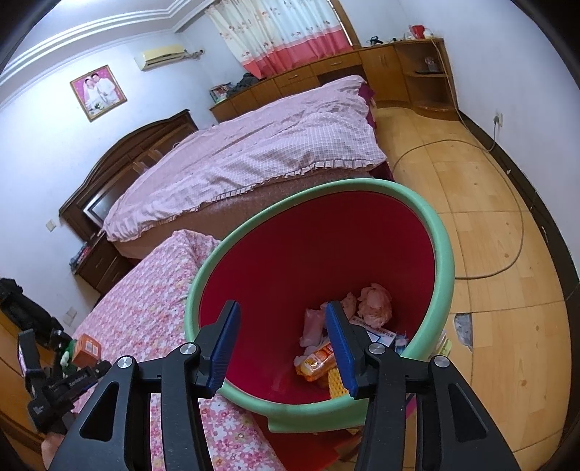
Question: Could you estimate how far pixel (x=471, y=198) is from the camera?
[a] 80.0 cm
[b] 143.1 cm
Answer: [a] 80.0 cm

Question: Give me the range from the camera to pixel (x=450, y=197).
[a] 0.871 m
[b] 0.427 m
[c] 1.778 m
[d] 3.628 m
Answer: [a] 0.871 m

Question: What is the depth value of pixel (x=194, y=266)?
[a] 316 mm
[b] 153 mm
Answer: [a] 316 mm

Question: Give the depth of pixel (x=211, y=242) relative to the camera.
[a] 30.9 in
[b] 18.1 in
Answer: [b] 18.1 in

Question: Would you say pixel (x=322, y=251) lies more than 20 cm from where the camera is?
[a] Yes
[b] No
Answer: [a] Yes

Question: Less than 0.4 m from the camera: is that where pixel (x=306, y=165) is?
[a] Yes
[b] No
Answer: [b] No

